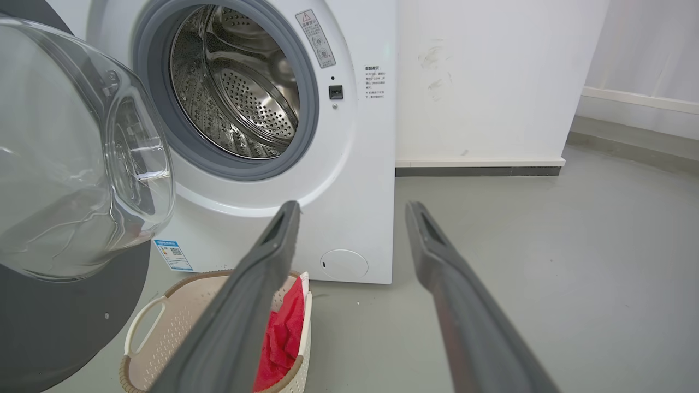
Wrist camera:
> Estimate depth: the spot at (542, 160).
1047 millimetres
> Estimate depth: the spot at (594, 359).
510 millimetres
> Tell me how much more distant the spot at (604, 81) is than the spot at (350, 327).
635 millimetres
